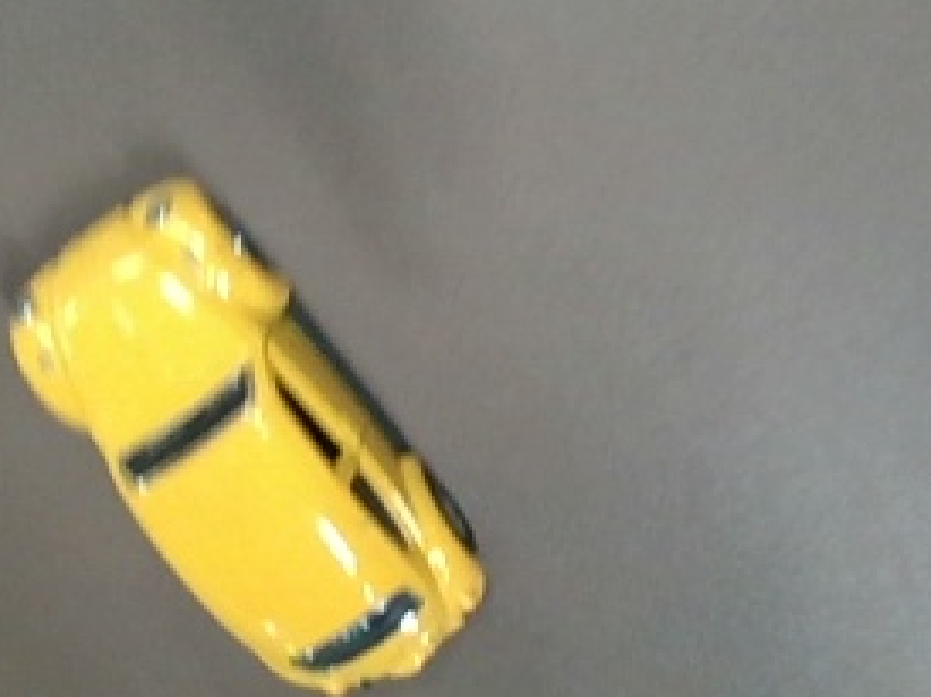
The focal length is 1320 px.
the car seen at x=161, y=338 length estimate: 4 inches
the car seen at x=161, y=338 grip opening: 2 inches
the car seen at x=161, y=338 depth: 9 inches
